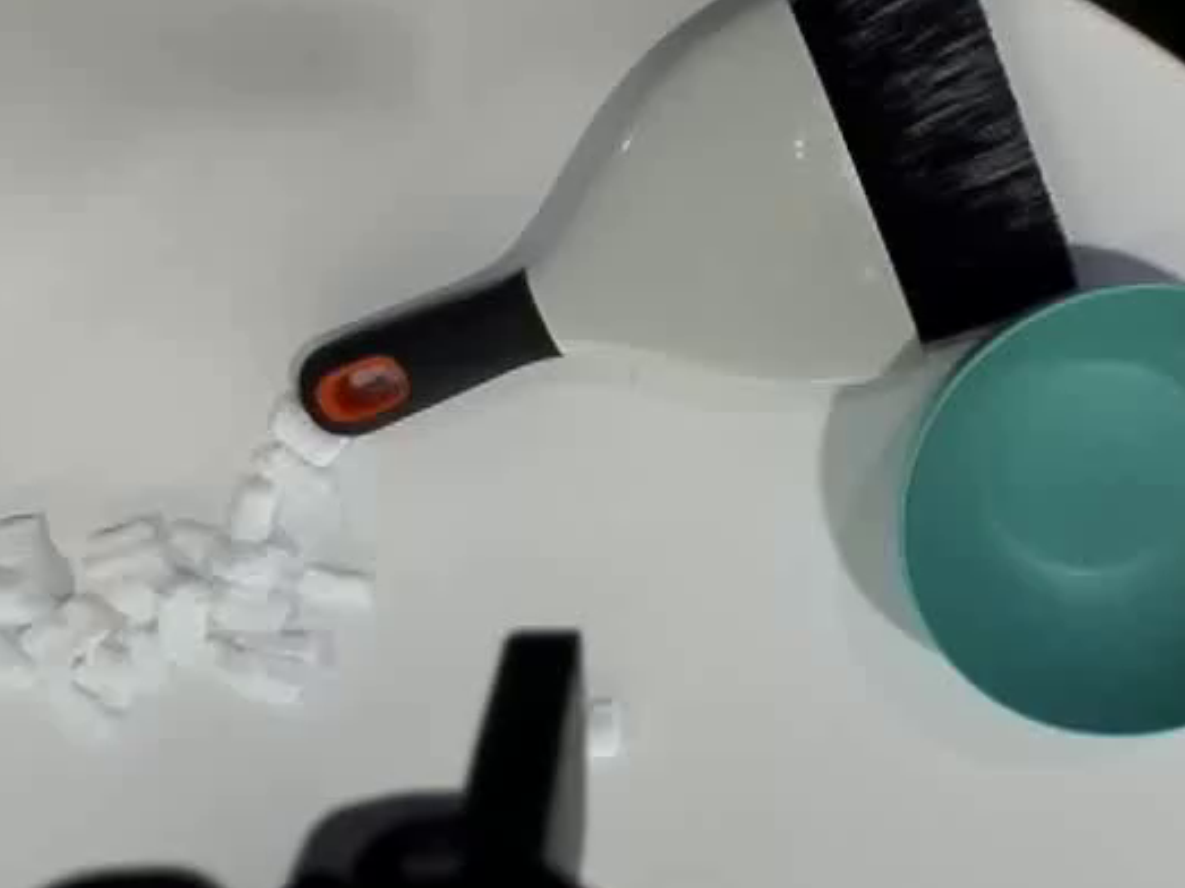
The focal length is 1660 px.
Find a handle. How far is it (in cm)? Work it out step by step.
Position in the image: (424, 352)
Opposite edges: (301, 405), (536, 308)
Apparent size = √((536 − 301)² + (405 − 308)²) = 254 px
Physical size ≈ 9.8 cm
Depth = focal length × physical size / apparent size = 1660 × 9.8 / 254 = 64.0 cm
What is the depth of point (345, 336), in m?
0.631
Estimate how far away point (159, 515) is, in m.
0.667
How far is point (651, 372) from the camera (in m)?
0.651
